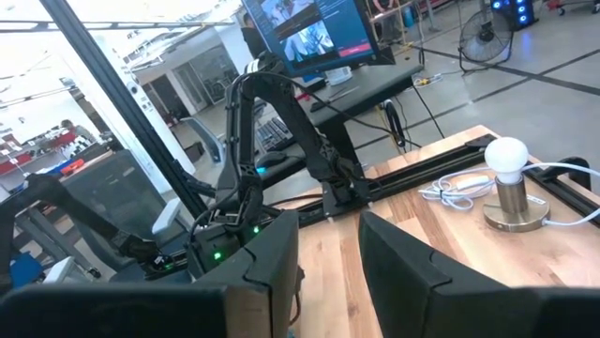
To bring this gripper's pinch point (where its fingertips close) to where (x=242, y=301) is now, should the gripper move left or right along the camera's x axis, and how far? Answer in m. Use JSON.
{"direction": "left", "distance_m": 0.018}

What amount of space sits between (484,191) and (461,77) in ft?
11.830

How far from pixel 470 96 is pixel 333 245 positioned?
310.0cm

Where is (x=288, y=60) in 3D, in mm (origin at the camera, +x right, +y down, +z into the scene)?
(-51, -464, 1279)

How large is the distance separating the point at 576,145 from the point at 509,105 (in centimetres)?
85.5

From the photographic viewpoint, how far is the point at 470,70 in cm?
365.1

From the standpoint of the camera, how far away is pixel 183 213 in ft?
5.064

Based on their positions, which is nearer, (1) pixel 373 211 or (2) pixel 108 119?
(1) pixel 373 211

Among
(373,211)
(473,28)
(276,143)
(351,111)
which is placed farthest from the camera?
(473,28)

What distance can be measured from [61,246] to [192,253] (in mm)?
3017

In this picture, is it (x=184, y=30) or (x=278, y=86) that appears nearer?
(x=278, y=86)

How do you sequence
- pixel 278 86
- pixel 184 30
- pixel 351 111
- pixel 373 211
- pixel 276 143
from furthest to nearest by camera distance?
pixel 184 30 > pixel 276 143 > pixel 351 111 > pixel 373 211 > pixel 278 86

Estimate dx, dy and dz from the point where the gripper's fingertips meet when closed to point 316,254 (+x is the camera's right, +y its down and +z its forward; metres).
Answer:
(0.025, 0.169, 0.559)

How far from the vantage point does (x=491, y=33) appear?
11.401ft

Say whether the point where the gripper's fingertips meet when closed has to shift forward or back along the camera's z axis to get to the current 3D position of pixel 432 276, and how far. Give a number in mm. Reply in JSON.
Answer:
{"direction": "back", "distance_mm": 48}

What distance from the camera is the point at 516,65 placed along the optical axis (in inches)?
126.70

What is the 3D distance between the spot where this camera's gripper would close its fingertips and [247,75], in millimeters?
473

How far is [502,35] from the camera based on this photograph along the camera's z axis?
3515mm

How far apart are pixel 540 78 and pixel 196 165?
400.6 centimetres

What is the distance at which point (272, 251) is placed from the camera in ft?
0.238

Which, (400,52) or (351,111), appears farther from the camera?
(400,52)

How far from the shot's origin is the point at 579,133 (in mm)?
1932

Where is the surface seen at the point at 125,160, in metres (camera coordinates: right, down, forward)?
(-0.948, -0.054, 1.624)

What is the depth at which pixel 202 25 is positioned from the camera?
4.622 meters

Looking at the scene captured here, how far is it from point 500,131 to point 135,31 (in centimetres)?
465.7

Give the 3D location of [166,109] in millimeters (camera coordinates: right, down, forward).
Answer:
(-2104, -952, 4726)

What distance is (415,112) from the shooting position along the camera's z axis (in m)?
3.284
